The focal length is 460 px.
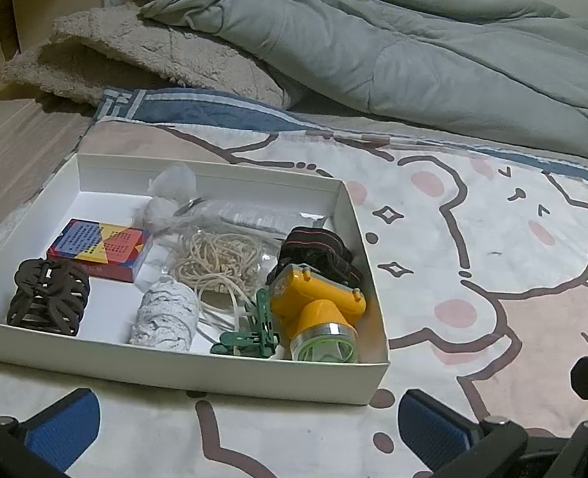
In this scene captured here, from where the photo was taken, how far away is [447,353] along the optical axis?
1.240 ft

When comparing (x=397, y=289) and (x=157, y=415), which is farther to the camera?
(x=397, y=289)

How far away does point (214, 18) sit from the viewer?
683 millimetres

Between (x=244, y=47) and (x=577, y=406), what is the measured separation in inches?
27.97

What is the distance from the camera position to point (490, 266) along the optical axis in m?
0.493

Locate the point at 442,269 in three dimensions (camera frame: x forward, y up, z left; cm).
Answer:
(48.0, -3.1, -16.2)

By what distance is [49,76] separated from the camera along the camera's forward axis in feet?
2.259

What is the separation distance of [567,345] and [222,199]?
413 mm

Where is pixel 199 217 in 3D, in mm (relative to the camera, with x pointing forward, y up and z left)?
(465, 23, 97)

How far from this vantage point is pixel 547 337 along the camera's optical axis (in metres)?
0.402

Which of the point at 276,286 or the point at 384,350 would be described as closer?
the point at 384,350

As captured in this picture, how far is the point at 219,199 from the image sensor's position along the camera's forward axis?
0.521 m

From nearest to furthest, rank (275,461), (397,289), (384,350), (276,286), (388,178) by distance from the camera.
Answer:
(275,461) → (384,350) → (276,286) → (397,289) → (388,178)

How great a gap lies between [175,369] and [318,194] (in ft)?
0.979

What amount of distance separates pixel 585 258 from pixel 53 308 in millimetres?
616

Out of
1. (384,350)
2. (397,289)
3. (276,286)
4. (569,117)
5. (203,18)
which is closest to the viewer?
(384,350)

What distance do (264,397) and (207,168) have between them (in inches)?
11.29

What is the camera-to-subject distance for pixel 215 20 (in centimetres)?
68.6

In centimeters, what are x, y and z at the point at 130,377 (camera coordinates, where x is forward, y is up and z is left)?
(30.5, -10.0, 11.8)

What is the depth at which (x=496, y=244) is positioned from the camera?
524 millimetres

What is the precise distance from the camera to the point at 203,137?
63.9 cm
